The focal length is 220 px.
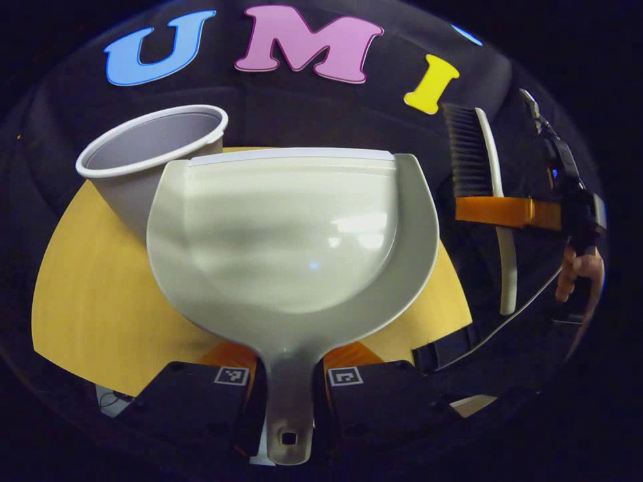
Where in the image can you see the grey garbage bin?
[145,161]

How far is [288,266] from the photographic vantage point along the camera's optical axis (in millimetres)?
134

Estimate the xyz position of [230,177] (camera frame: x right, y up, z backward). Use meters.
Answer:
(-0.059, 0.049, -0.127)

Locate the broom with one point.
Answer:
(486, 194)

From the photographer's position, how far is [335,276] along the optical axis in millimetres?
136

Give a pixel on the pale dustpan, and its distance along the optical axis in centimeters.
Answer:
(295, 234), 13.6 centimeters

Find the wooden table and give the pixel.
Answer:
(88, 281)

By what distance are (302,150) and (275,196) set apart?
0.134 feet

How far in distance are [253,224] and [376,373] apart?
0.118 metres

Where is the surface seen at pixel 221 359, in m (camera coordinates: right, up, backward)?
(-0.047, -0.067, -0.081)

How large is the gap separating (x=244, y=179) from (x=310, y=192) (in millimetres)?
45

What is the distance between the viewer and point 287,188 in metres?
0.133

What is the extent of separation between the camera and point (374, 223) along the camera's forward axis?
0.466 feet

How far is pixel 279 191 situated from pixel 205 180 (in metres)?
0.053

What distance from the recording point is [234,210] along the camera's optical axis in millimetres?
129

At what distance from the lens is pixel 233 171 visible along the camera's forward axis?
0.414 feet

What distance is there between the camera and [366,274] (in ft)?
0.454

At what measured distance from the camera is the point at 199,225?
125mm
